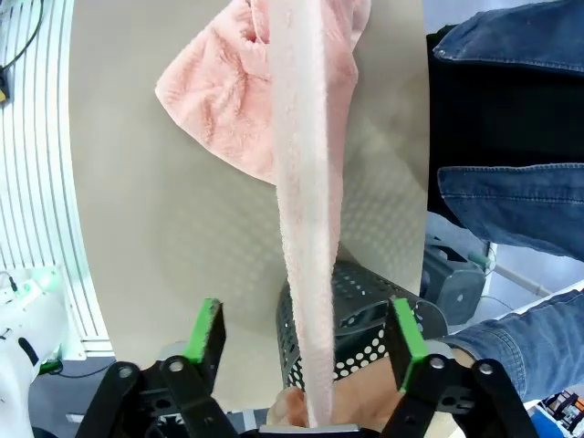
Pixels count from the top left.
Pick the farther one: the spot at pixel [245, 229] or the spot at pixel [205, 107]. Answer: spot at pixel [245, 229]
700 millimeters — is the spot at pixel [510, 120] closer than that to the camera? Answer: yes
The spot at pixel [125, 349] or the spot at pixel [459, 61], which one's closer? Answer: spot at pixel [459, 61]
If you stretched a string from the spot at pixel [510, 120] straight to the spot at pixel [205, 107], how long would it be in millimeters? Just the number. Answer: 426
What's the camera depth reading for the spot at pixel [229, 369] in millimeters? Just the number. Answer: 568
What's the range from the camera to the spot at pixel [381, 176] in millimeters? Just the number. Answer: 541
Compute the norm of the vector from the spot at pixel [229, 369] to the spot at pixel [459, 61]. (in millimeters) Just the number. Answer: 655
